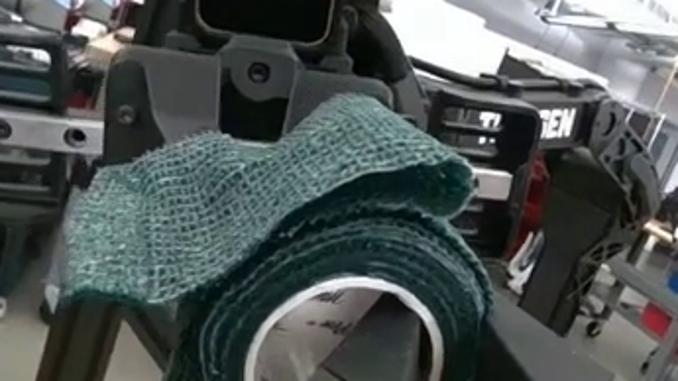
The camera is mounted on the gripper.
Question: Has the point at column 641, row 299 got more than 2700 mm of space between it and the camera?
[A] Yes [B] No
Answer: [A] Yes

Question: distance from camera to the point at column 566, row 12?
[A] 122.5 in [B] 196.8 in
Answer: [B] 196.8 in

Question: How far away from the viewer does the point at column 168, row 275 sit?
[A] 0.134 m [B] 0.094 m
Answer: [B] 0.094 m

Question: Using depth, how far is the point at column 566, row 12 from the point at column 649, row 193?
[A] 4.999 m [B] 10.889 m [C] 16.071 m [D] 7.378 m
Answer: [A] 4.999 m

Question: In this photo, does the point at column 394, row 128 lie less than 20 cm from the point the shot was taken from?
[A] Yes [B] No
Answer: [A] Yes

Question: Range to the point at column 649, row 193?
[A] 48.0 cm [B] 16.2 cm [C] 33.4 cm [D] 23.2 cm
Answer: [A] 48.0 cm

